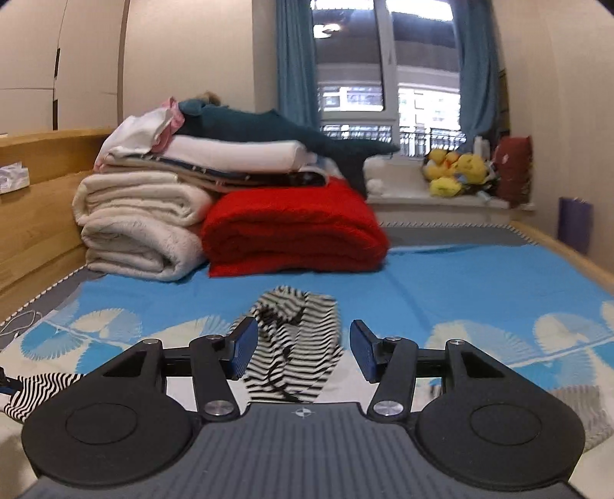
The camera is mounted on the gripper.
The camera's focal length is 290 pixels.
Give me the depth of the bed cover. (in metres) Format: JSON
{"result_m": 0.440}
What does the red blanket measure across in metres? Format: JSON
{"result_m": 0.249}
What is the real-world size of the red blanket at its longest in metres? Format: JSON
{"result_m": 0.541}
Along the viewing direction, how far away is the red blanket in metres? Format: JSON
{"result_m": 0.831}
